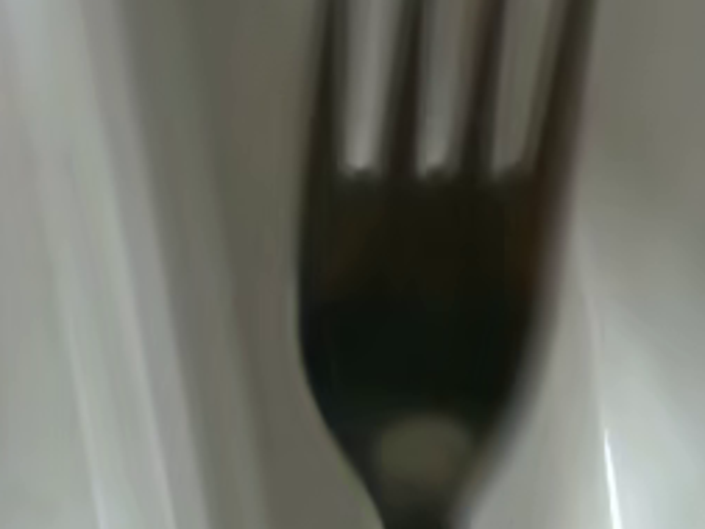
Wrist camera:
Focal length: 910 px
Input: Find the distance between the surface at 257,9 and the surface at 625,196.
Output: 81 mm
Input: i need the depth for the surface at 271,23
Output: 177 mm
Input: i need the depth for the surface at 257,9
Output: 176 mm
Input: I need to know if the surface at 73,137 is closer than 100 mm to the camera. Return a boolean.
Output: false
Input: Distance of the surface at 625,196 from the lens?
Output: 176 mm
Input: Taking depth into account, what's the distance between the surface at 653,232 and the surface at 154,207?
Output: 95 mm
